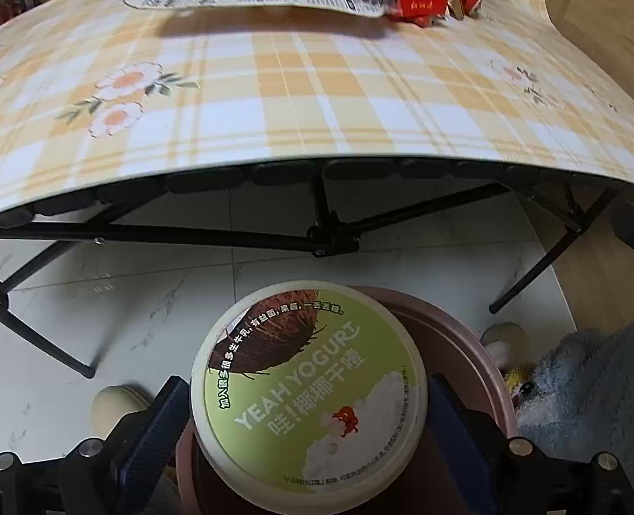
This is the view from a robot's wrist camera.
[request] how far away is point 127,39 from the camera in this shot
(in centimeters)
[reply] 17.7
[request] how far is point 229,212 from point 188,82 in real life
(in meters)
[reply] 0.581
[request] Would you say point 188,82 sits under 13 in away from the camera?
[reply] yes
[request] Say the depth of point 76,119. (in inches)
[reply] 4.9
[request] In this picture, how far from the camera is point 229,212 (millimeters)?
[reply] 710
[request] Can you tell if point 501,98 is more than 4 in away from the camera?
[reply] yes
